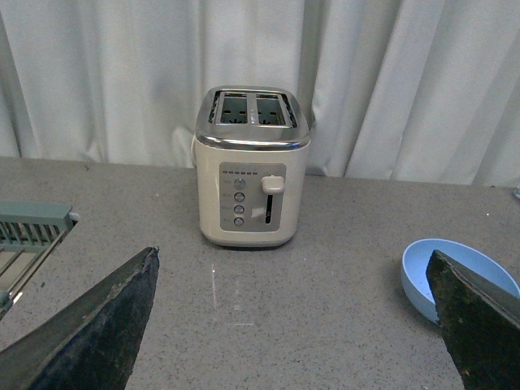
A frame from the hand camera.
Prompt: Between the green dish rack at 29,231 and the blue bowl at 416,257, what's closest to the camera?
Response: The blue bowl.

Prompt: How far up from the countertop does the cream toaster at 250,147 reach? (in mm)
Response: 190 mm.

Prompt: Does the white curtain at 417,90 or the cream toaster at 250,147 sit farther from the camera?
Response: The white curtain.

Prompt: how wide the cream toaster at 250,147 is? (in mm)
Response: 143 mm.

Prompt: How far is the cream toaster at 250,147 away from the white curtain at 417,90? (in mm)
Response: 406 mm.

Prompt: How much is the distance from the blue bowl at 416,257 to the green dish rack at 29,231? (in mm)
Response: 632 mm.

